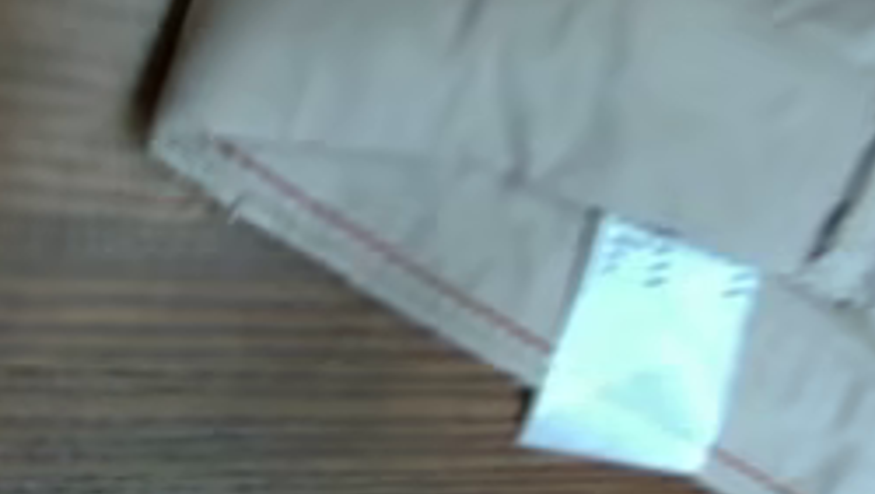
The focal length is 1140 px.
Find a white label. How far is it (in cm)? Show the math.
Pixel: (628, 408)
Edge pixels: (610, 459), (690, 246)
Size in pixels = sqrt((690 - 610)^2 + (459 - 246)^2) = 228 px
True size: about 4.1 cm
Distance = focal length * true size / size in pixels = 1140 * 4.1 / 228 = 20.5 cm
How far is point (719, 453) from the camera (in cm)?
21.3
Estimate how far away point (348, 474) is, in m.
0.19
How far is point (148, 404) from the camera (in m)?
0.17
